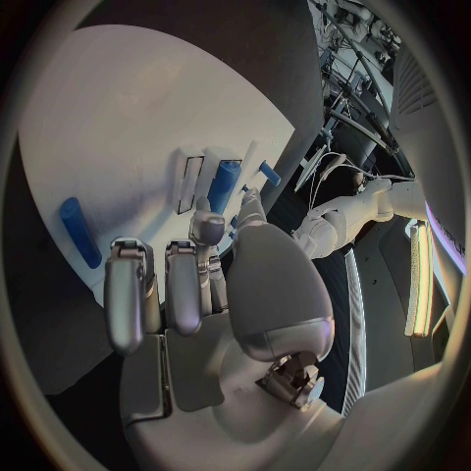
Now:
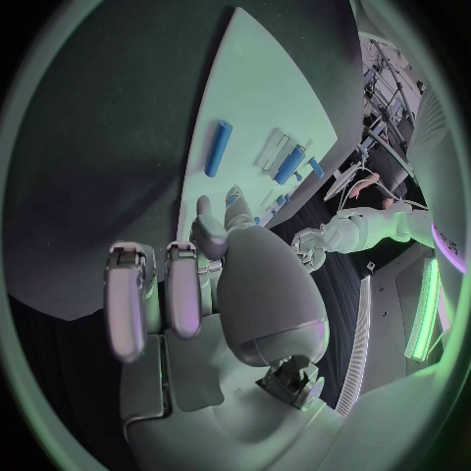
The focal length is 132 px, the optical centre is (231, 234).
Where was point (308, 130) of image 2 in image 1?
[245, 131]
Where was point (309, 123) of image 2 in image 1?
[242, 120]
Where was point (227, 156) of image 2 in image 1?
[114, 225]
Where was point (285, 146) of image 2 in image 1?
[201, 171]
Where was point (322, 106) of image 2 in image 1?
[259, 90]
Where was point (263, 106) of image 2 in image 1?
[130, 135]
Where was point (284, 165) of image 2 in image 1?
[213, 192]
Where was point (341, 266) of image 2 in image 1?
hidden
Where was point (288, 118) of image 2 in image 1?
[196, 126]
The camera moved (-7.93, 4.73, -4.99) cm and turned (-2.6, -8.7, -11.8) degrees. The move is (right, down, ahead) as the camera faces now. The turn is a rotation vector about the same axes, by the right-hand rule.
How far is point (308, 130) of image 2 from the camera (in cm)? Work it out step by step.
In image 1: (245, 131)
Lens distortion: too large to triangulate
Depth by eye ≈ 18.8 cm
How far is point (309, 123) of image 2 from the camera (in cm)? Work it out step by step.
In image 1: (242, 120)
Lens distortion: too large to triangulate
Depth by eye ≈ 17.3 cm
